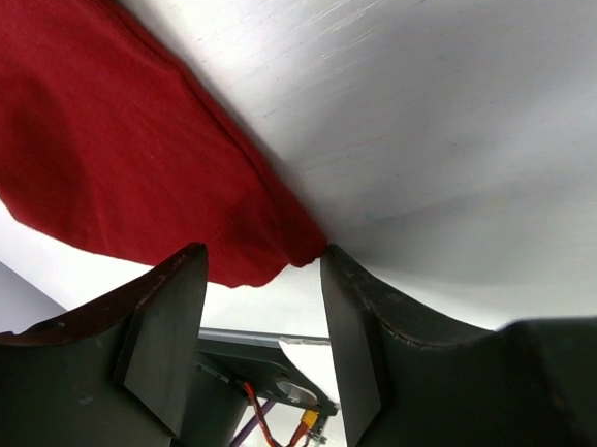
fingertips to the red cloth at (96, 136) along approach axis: 3 centimeters
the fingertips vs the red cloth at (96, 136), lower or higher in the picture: lower
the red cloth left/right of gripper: left
